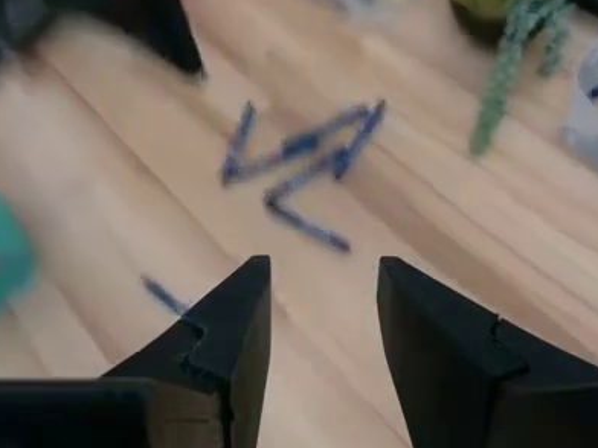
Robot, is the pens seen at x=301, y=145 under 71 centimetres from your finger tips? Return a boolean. True
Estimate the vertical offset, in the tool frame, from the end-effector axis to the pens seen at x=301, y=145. Down 6.8 centimetres
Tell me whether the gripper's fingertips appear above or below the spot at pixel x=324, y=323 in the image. Above
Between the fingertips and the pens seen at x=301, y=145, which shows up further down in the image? The fingertips
